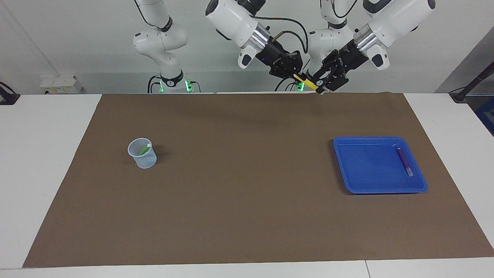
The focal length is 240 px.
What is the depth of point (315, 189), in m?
0.941
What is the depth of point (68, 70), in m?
1.817
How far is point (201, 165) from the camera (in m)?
0.992
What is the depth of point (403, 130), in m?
1.119
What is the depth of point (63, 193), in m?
0.907
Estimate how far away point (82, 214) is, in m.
0.864
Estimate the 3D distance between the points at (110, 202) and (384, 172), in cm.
109.8
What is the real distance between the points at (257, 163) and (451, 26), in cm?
178.9
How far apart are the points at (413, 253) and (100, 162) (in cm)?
123.0
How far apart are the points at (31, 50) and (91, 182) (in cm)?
138.9
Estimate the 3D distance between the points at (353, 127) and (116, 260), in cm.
109.4
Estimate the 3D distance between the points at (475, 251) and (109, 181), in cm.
136.3
